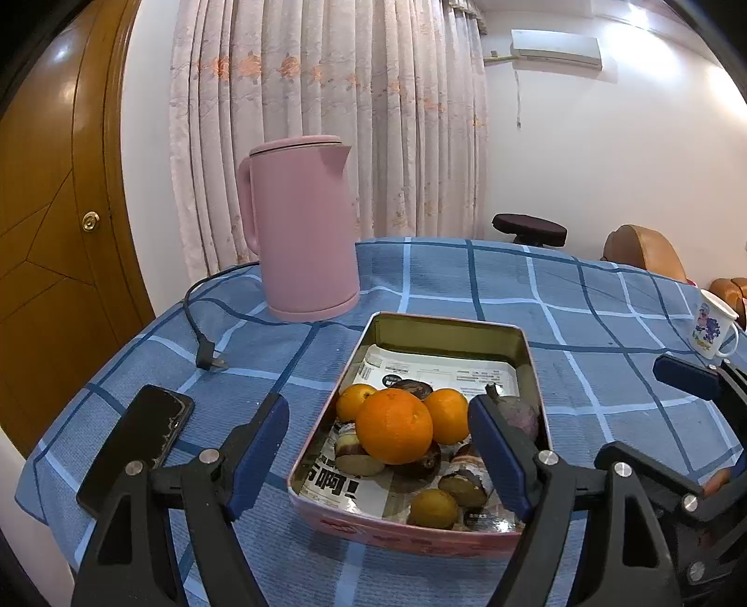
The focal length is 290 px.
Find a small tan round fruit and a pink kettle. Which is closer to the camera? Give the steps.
Small tan round fruit: pixel (354, 395), depth ≈ 19.2 cm
Pink kettle: pixel (294, 194), depth ≈ 29.0 cm
Depths: 19.2 < 29.0
Closer: small tan round fruit
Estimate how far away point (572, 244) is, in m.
2.122
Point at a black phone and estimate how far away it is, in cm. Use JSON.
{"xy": [144, 435], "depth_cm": 17.8}
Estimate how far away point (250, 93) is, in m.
0.655
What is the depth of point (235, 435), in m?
0.080
